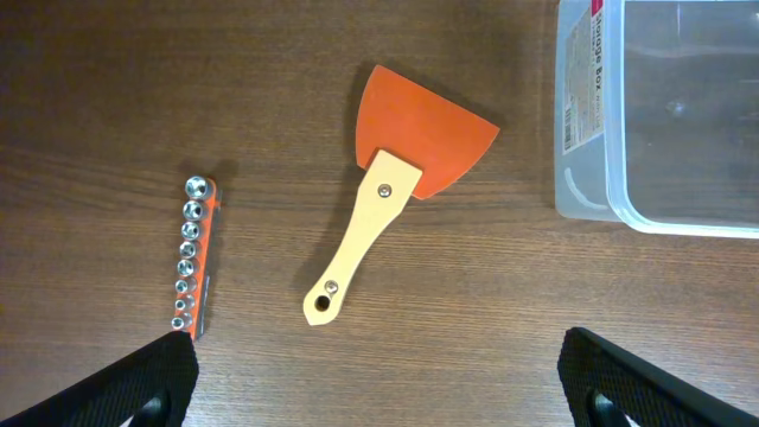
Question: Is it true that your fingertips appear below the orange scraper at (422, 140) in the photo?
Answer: Yes.

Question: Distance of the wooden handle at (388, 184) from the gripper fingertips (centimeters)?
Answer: 17.9 centimeters.

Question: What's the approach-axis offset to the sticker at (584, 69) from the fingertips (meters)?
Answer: 0.163 meters.

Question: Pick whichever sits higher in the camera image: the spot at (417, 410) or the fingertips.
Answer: The fingertips.

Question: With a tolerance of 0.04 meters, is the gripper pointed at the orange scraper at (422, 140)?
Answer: Yes.

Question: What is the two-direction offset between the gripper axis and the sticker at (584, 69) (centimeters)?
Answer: Right: 11.7 centimeters, up: 5.0 centimeters.

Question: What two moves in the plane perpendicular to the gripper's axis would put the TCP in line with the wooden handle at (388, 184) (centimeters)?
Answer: Right: 0.5 centimeters, down: 2.6 centimeters.

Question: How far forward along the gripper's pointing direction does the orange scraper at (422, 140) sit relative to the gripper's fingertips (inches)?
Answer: 7.6 inches.

